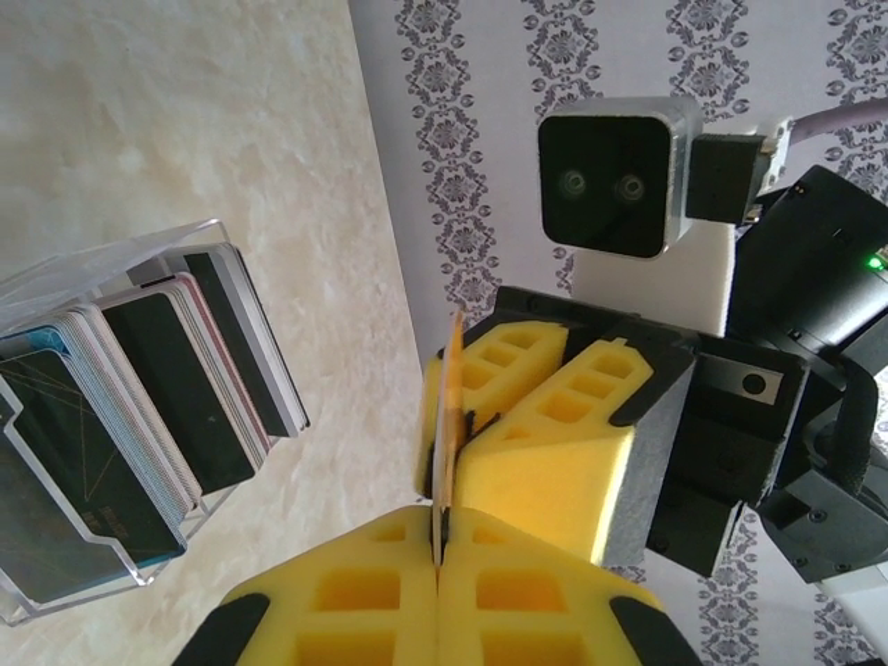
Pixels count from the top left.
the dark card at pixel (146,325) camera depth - 187 mm.
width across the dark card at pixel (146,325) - 20 mm.
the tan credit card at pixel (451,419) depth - 108 mm.
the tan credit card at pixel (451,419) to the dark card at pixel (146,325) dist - 131 mm.
